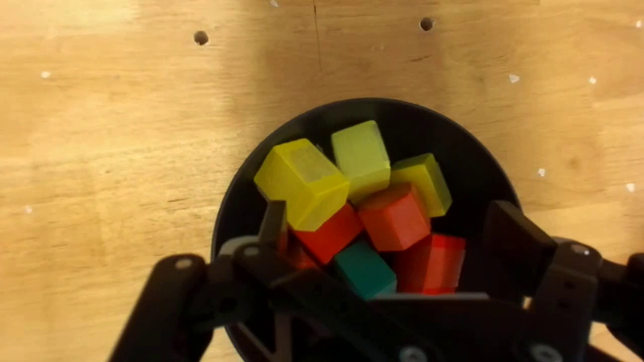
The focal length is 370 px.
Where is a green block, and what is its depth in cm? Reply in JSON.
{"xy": [368, 274], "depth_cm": 21.5}
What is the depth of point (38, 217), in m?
0.240
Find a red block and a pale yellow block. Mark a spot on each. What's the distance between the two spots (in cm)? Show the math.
Red block: pixel (392, 212), depth ≈ 20.1 cm
Pale yellow block: pixel (416, 170), depth ≈ 21.4 cm
Gap in the image plane ≈ 2.9 cm
Depth gap = 21.4 - 20.1 = 1.3 cm
Straight-line distance = √(gap in the image plane² + depth gap²) = √(2.9² + 1.3²) = 3.2 cm
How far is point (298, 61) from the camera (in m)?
0.258
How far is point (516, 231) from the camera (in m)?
0.136
